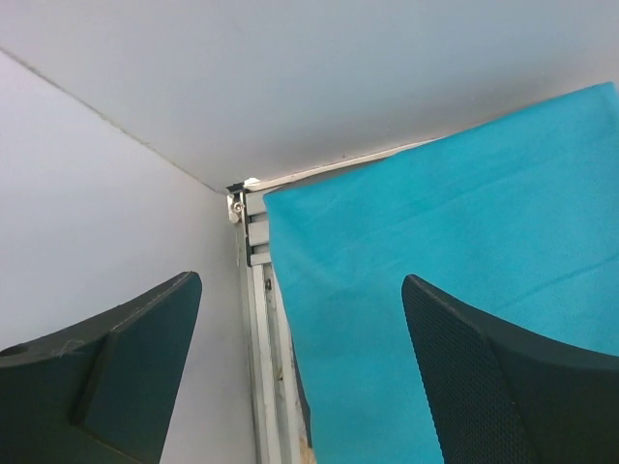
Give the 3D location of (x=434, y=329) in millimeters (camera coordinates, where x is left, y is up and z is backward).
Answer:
(-39, -28, -112)

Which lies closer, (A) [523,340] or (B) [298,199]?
(A) [523,340]

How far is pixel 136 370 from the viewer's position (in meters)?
0.10

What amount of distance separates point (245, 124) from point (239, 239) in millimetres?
124

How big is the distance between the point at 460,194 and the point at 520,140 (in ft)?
0.17

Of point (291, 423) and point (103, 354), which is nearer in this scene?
point (103, 354)

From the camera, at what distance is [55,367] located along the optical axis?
6.5 centimetres

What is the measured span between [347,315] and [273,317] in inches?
2.96

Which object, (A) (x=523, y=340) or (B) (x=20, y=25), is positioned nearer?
(A) (x=523, y=340)

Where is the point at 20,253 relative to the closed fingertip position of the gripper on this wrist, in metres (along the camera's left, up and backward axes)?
(0.117, 0.010, -0.008)

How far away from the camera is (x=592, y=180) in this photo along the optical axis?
0.24 metres

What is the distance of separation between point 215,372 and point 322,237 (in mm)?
127

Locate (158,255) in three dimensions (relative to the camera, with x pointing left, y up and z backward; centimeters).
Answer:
(9.3, -1.3, -24.6)

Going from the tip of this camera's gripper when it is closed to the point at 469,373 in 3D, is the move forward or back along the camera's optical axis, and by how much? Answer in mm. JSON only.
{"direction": "back", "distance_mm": 60}

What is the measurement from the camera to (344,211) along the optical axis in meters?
0.28

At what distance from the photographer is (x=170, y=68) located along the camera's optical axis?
0.19 meters

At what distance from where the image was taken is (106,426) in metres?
0.08

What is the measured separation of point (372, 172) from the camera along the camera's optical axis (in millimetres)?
285

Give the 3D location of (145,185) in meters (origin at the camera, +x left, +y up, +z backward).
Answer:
(0.103, 0.033, -0.249)

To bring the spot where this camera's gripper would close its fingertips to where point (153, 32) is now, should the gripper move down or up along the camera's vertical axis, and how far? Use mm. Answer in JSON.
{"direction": "up", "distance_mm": 110}

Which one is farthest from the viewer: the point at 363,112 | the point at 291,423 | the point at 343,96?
the point at 291,423

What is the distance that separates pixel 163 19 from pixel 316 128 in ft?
0.41

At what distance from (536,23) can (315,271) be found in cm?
19.6

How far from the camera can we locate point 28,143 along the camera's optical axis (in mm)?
172

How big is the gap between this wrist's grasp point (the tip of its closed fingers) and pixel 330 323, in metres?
0.12

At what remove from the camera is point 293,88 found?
0.22 metres

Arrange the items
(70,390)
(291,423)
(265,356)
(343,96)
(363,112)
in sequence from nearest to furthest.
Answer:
(70,390), (343,96), (363,112), (291,423), (265,356)
